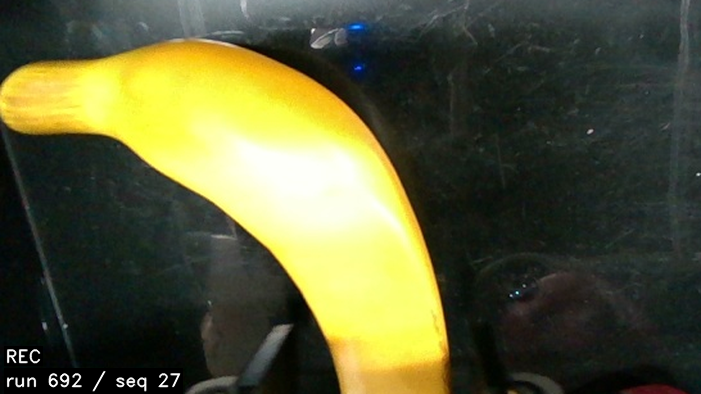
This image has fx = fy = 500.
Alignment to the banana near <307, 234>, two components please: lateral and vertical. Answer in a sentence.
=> Shift it 1cm to the left and 5cm up.
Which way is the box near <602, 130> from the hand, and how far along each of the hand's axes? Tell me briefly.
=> Estimate: 7cm to the right, 7cm up and 1cm back.
